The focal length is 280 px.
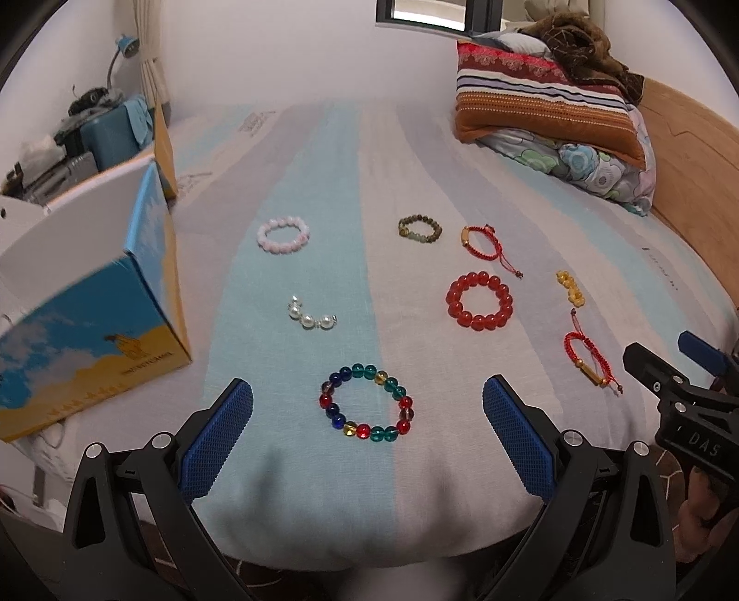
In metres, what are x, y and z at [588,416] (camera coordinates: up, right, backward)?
(-0.098, 0.193, -0.176)

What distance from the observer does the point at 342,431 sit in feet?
0.578

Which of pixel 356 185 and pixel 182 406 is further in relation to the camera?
pixel 356 185

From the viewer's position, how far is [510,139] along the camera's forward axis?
2.276 ft

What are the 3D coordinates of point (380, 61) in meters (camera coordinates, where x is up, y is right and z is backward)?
(0.987, 0.058, -0.843)

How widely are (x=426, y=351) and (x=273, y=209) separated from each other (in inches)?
11.41

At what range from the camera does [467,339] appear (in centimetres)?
23.3

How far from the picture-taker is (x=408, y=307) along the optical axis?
25.5 cm

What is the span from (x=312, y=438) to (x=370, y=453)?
0.040 metres

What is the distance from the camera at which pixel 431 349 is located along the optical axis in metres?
0.225

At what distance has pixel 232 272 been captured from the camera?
275 millimetres

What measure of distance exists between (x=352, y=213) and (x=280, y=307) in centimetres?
18.5

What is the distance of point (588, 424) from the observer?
0.560ft

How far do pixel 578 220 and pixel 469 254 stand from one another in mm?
360

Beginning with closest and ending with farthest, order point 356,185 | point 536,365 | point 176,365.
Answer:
1. point 176,365
2. point 536,365
3. point 356,185

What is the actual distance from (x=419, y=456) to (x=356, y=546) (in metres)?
0.073

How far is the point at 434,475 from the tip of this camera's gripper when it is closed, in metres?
0.092

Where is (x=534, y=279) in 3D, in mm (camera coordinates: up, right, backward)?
(28, 201, -296)

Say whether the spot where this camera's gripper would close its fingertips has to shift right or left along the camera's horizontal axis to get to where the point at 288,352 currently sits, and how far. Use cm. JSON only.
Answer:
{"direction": "left", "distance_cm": 6.1}

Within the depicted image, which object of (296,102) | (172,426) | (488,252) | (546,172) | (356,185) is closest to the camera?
(172,426)

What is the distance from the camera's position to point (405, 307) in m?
0.255

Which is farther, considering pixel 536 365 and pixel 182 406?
pixel 536 365

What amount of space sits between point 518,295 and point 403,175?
1.100 feet

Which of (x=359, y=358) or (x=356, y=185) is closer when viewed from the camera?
(x=359, y=358)

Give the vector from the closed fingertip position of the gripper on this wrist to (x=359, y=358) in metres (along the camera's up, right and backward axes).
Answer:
(-0.007, -0.005, -0.087)

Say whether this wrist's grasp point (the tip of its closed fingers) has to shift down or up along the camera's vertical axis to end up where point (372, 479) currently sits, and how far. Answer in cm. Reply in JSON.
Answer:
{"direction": "down", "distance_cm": 7.6}

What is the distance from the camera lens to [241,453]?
159 mm
